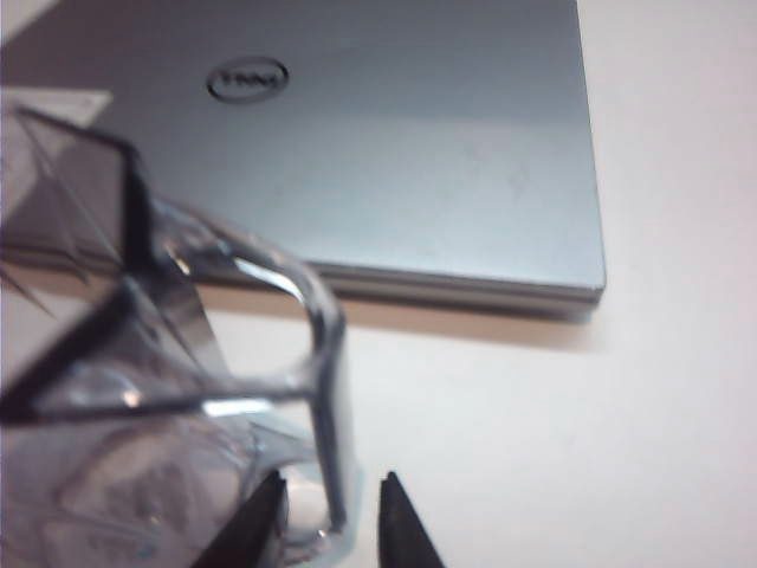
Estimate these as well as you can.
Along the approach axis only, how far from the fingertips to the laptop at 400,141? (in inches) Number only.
6.5

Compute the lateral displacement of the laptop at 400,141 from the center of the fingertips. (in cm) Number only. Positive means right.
1.2

